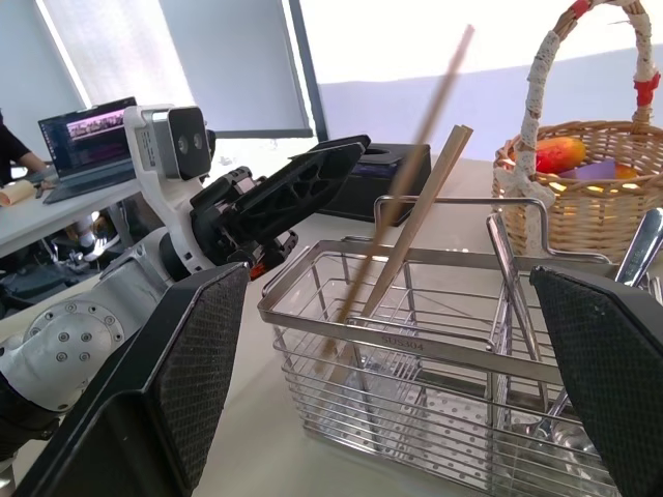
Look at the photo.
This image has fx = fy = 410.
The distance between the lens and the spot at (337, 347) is 23.4cm.
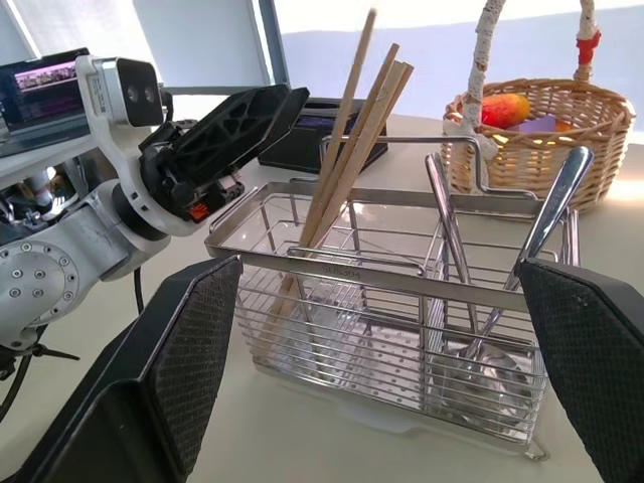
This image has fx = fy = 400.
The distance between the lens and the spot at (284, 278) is 24.6cm.
